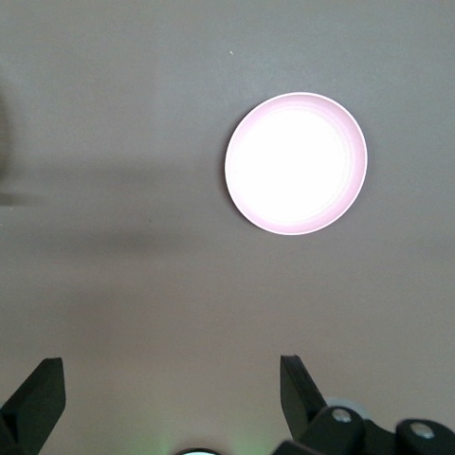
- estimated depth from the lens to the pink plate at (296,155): 52.3 centimetres.
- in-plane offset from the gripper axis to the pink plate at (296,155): 15.7 centimetres right / 12.2 centimetres up.
